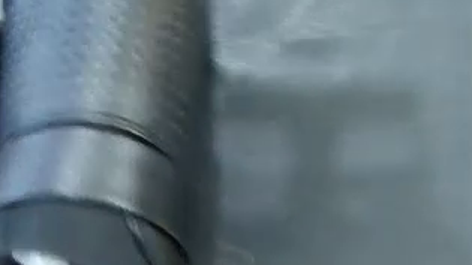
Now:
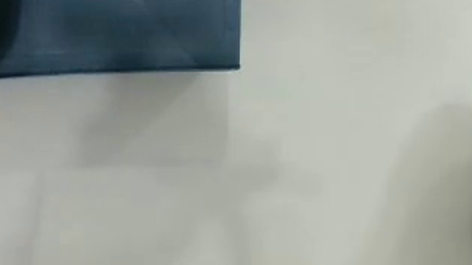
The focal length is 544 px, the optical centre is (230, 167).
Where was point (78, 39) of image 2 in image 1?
out of view
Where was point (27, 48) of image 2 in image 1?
out of view
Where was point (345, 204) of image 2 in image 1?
out of view
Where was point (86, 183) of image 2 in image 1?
out of view
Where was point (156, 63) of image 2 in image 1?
out of view
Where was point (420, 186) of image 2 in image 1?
out of view
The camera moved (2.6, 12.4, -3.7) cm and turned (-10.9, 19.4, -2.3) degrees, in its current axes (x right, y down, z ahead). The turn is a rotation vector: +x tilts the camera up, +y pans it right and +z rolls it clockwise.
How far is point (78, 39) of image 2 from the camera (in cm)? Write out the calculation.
Same point in image 1: out of view, so can't triangulate
Estimated depth ≈ 29.4 cm
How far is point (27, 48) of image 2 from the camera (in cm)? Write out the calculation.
Same point in image 1: out of view, so can't triangulate
Estimated depth ≈ 29.0 cm
